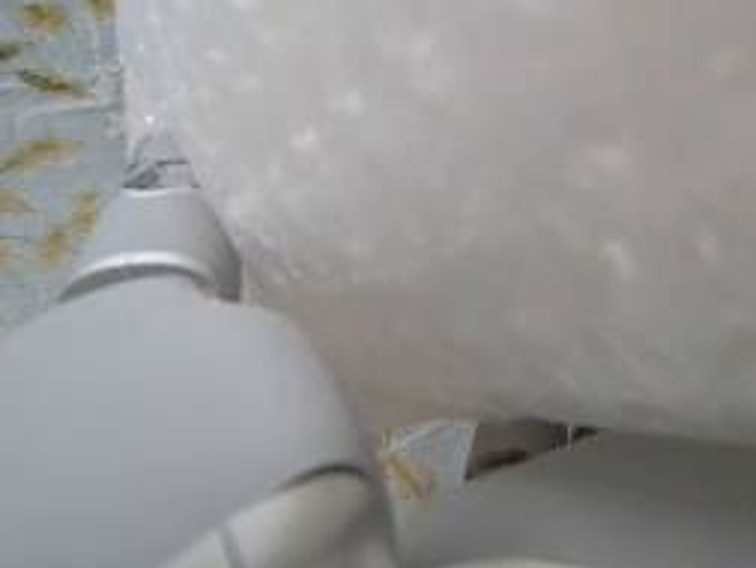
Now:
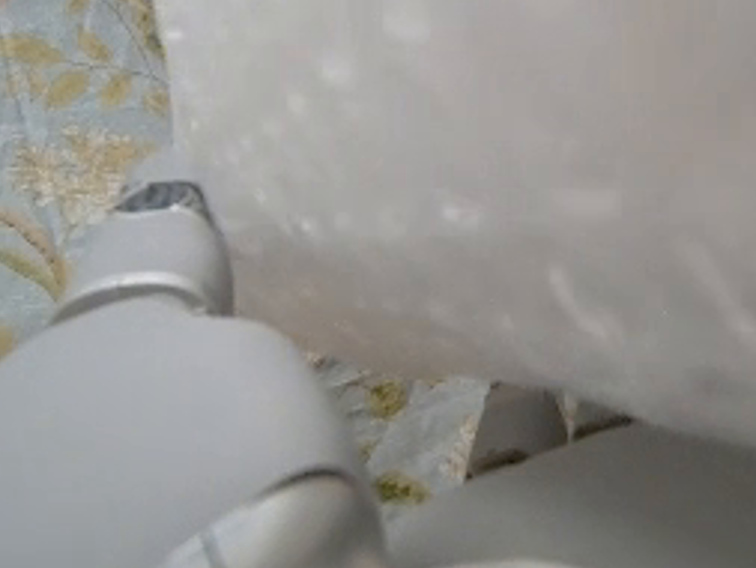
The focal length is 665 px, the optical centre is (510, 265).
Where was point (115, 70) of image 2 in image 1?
out of view
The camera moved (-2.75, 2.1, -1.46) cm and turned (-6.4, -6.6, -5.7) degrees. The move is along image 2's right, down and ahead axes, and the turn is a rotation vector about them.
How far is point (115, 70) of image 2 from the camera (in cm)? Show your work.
Match in image 1: out of view, so can't triangulate
Estimated depth ≈ 47.2 cm
